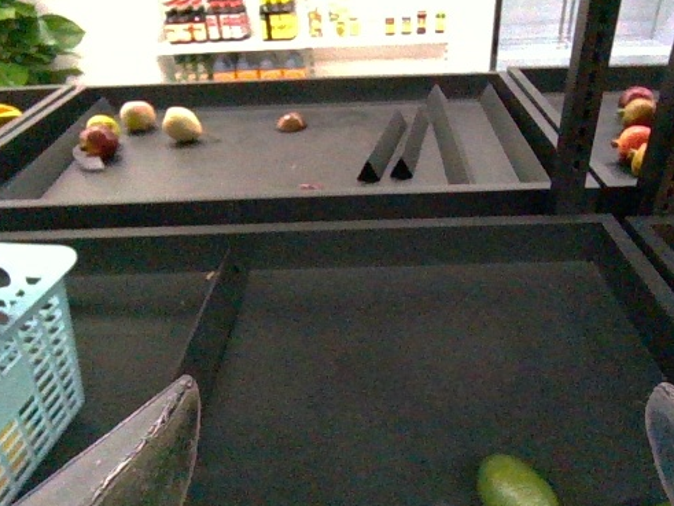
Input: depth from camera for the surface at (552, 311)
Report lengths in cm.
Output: 73.8 cm
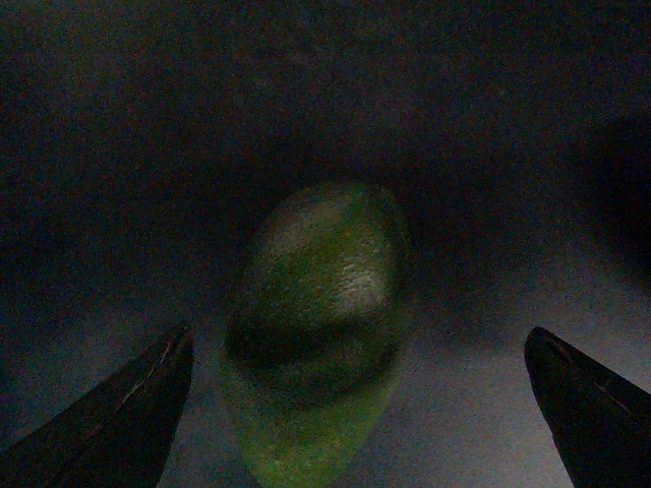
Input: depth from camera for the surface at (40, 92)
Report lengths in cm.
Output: 18.6 cm
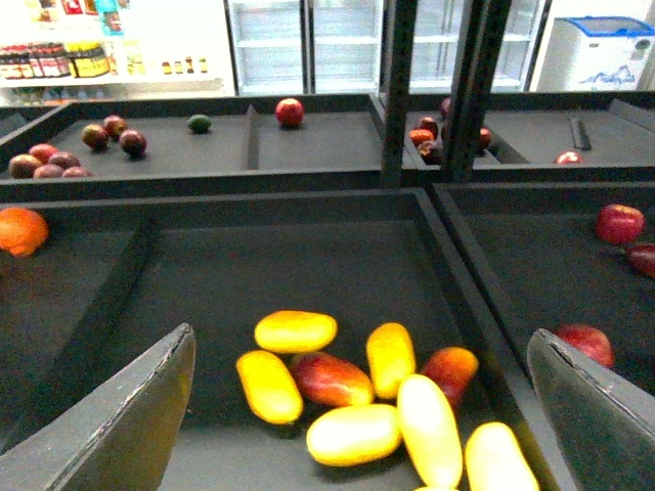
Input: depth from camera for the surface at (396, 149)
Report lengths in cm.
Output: 86.7 cm
